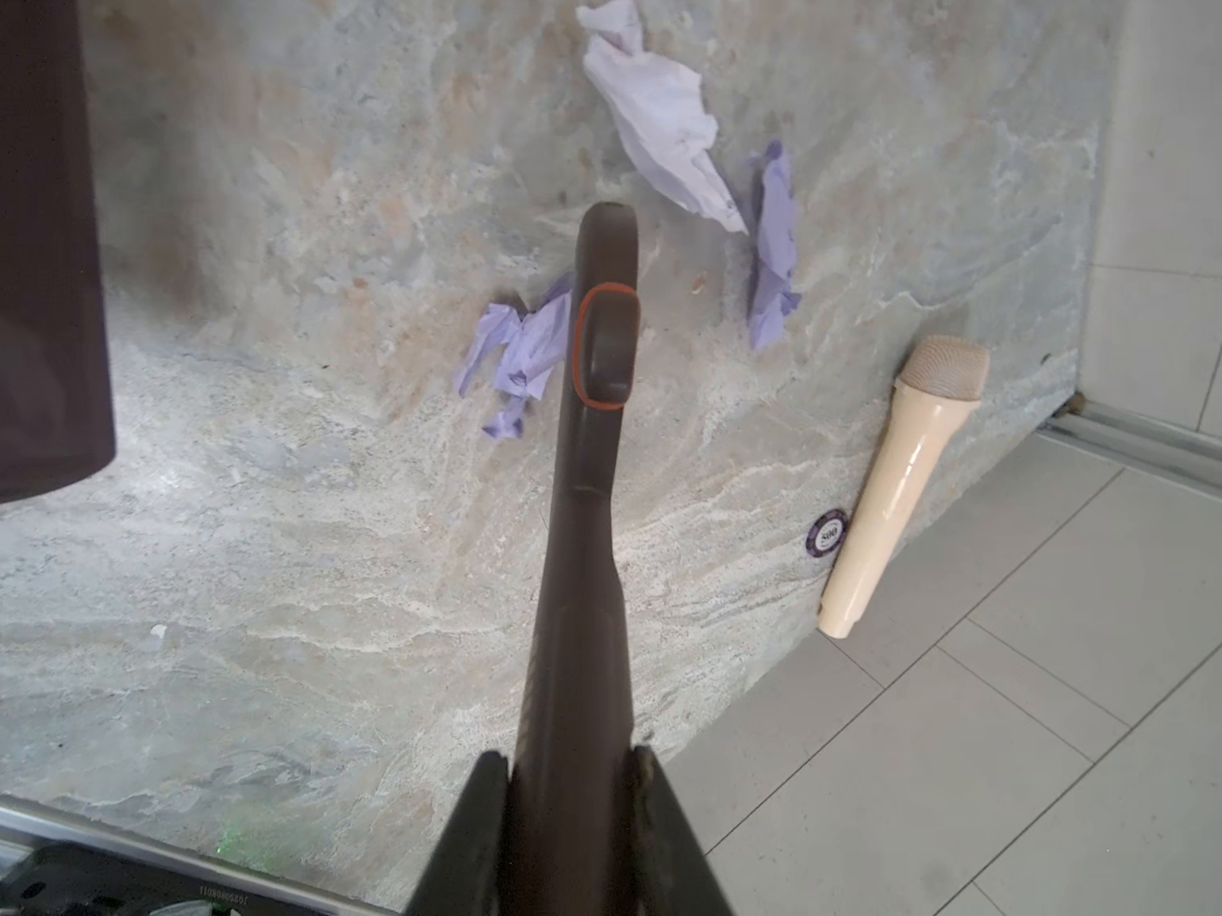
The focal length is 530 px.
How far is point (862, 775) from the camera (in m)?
0.458
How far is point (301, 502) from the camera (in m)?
0.244
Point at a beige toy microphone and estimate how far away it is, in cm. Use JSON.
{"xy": [941, 378], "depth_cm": 34.1}
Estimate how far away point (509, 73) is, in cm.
20.7
